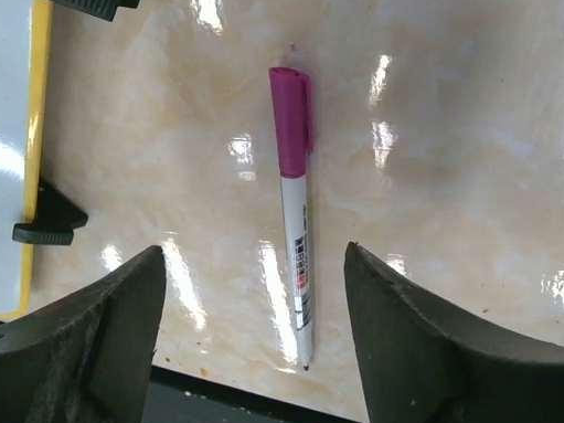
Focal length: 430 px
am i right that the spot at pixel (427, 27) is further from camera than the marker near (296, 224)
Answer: no
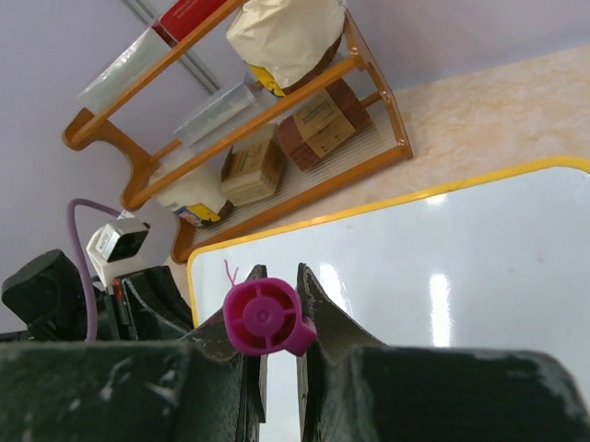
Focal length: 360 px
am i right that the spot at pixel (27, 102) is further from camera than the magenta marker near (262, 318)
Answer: yes
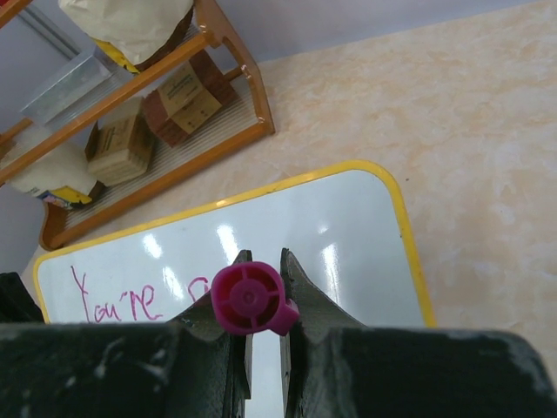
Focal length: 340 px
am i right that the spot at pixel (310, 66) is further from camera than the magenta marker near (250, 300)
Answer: yes
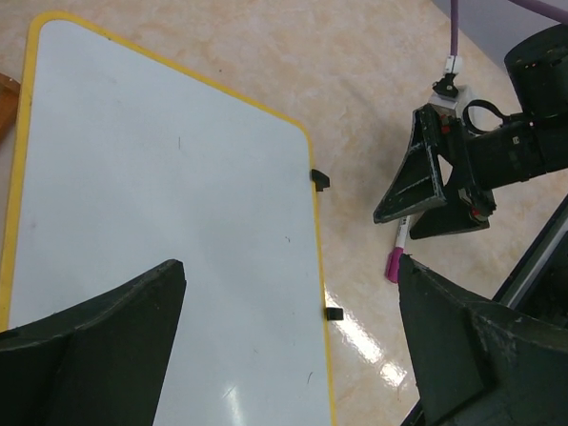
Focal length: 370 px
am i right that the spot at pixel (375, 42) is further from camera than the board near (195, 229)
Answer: yes
